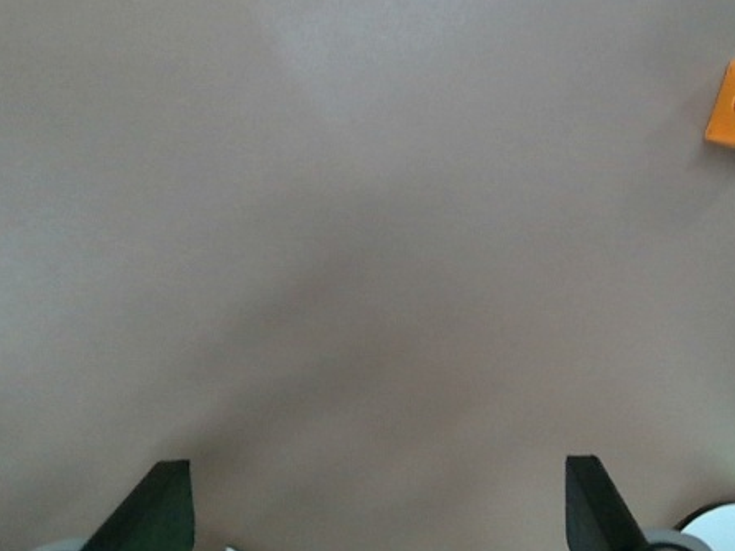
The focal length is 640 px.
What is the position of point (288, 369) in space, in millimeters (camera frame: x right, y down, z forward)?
(-70, 84, 593)

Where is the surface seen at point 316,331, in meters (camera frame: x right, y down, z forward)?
(-0.045, 0.050, 0.584)

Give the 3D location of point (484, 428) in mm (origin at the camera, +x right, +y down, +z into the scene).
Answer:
(113, 147, 616)

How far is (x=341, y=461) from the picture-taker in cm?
62.0

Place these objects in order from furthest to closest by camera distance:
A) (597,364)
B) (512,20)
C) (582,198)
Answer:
(597,364)
(582,198)
(512,20)

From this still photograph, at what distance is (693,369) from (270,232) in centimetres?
42.6

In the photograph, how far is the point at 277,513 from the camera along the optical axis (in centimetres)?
63.4

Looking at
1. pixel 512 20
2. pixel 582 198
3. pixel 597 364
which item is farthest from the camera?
pixel 597 364

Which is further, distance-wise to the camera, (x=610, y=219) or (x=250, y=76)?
(x=610, y=219)

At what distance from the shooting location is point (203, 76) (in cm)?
52.2

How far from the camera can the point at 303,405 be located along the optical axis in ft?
1.980

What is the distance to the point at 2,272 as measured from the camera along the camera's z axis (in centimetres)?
56.3

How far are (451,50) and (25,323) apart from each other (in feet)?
1.422

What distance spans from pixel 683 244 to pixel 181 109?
461 mm

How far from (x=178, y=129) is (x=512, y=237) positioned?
0.300m

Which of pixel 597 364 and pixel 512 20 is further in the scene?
pixel 597 364

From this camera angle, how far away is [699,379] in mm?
608

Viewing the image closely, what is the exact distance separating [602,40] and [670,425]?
380mm

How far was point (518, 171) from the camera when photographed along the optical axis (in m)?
0.548

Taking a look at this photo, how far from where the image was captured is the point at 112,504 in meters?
0.625

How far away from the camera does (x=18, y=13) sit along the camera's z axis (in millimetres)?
506

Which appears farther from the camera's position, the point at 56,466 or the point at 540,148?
the point at 56,466

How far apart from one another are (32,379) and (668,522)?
0.635 metres
